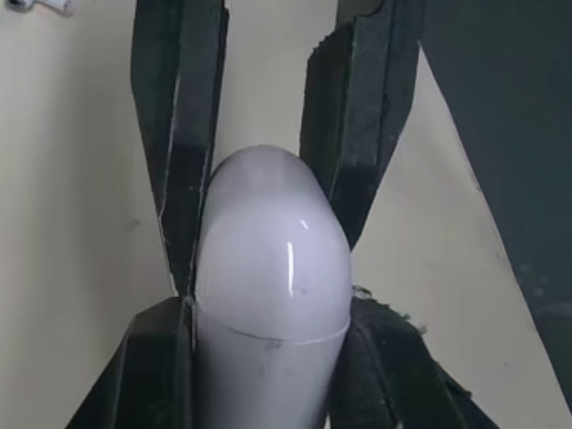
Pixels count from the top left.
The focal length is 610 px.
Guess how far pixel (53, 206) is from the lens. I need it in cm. Roughly 18.5 centimetres.
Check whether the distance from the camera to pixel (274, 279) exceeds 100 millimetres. no
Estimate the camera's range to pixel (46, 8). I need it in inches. About 10.2 inches.
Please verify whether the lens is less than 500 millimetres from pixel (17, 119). yes
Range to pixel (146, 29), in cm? Close to 9.4 centimetres.
